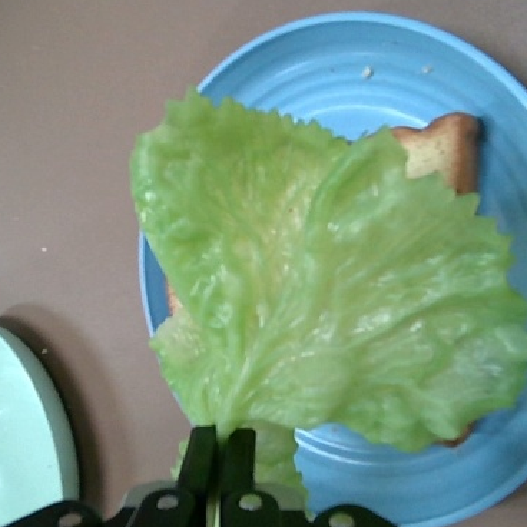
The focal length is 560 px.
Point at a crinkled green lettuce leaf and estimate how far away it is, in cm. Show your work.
Position in the image: (347, 295)
Edges: (281, 115), (372, 441)
Apparent size = sqrt((372 - 281)^2 + (441 - 115)^2) = 338 px
True size: about 8.9 cm
Depth = focal length * true size / apparent size = 560 * 8.9 / 338 = 14.7 cm
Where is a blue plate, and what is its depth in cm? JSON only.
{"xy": [355, 73], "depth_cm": 21.0}
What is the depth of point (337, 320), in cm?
13.9
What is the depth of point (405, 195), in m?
0.134
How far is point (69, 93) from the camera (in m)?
0.344
